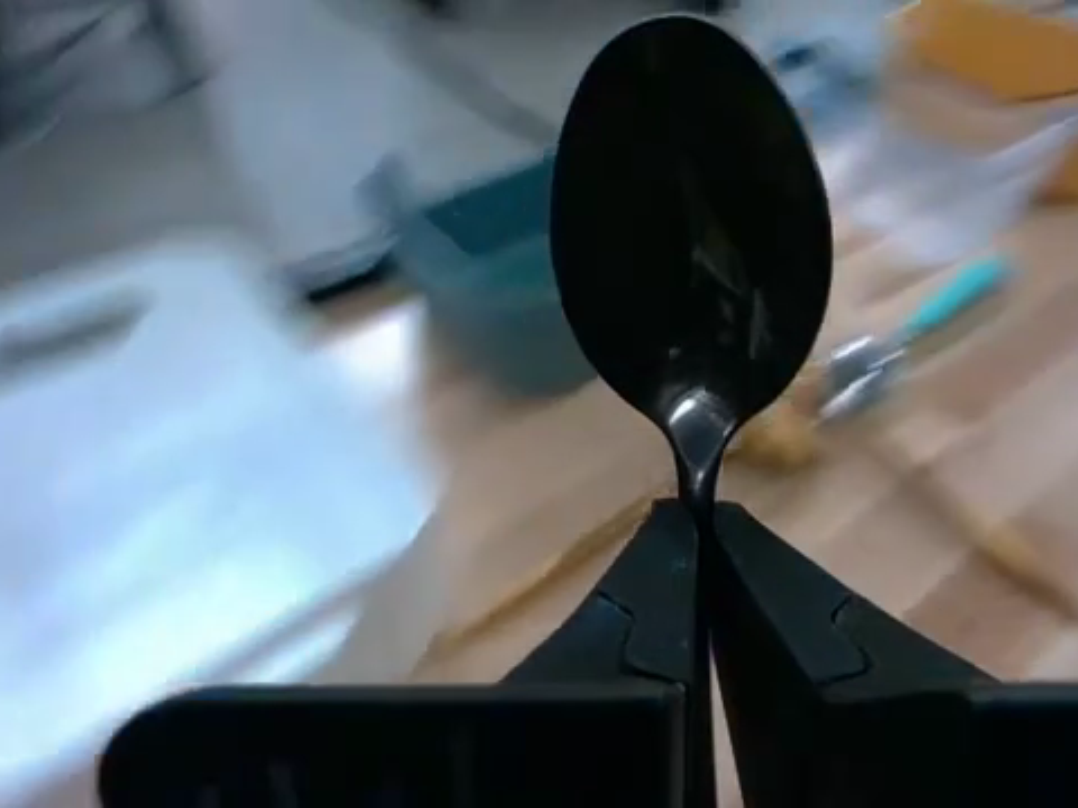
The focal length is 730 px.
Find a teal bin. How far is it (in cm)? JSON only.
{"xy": [490, 306], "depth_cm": 32.7}
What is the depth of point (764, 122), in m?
0.11
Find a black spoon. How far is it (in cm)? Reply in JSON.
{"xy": [690, 225], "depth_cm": 10.9}
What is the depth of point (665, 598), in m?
0.07
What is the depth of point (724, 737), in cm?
25.8
